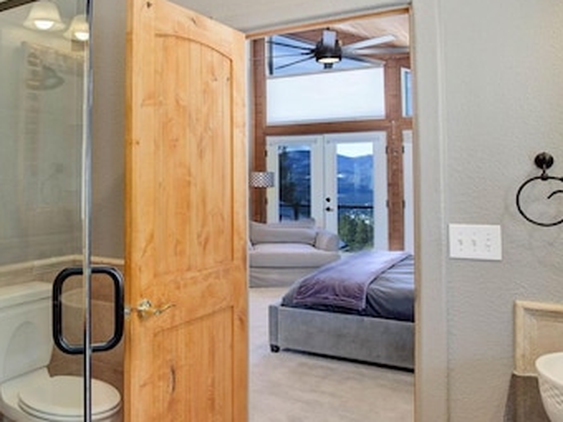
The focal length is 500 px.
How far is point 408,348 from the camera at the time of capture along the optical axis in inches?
152

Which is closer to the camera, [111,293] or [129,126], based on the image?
[129,126]

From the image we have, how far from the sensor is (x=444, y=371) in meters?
1.97

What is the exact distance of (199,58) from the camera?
2006mm

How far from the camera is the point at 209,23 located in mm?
2066

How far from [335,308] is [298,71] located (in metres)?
5.37

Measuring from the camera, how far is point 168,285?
181 cm

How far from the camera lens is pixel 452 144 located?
1.98 meters

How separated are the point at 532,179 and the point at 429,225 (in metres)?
0.36

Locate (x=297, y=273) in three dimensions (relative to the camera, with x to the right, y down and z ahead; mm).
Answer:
(179, 876, 7026)

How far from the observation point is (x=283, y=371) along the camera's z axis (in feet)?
12.6

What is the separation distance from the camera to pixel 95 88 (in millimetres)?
2490

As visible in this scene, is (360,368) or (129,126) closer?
(129,126)

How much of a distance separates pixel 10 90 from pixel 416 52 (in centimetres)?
175

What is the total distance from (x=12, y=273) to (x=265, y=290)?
4.96m

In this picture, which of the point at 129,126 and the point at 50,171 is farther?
the point at 50,171

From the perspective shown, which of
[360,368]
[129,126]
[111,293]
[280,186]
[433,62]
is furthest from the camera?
[280,186]

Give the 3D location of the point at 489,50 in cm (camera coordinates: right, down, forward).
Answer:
(71, -56, 193)

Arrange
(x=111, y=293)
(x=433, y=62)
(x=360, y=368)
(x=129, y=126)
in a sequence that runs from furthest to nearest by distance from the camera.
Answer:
(x=360, y=368), (x=111, y=293), (x=433, y=62), (x=129, y=126)

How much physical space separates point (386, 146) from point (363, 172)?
513mm

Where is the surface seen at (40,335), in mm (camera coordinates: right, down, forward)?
(-1103, 571, 2122)

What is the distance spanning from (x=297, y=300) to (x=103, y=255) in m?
2.07

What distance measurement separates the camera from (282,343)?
4.22 m
